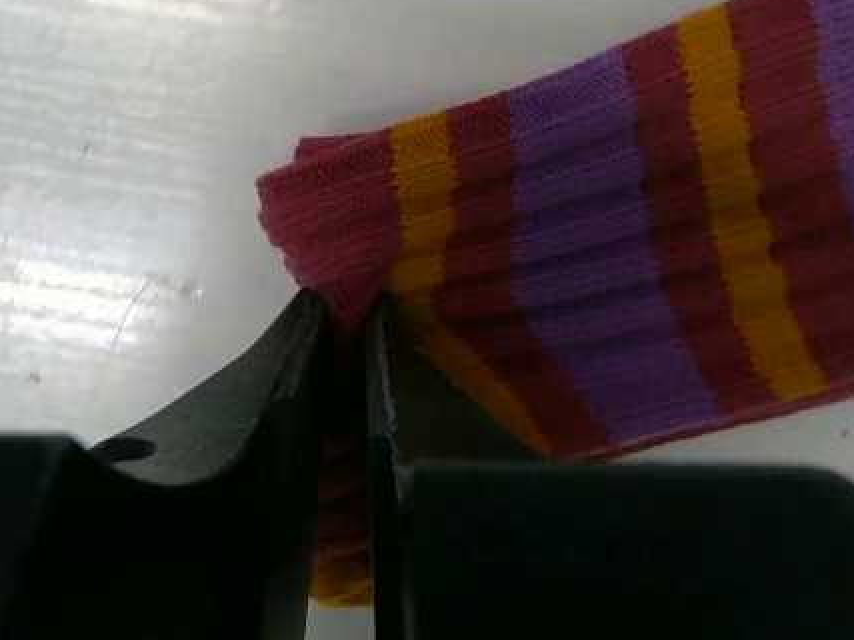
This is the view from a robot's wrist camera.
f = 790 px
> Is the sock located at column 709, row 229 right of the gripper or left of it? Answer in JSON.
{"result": "right"}
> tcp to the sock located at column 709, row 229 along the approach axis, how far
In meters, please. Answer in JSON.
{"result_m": 0.017}
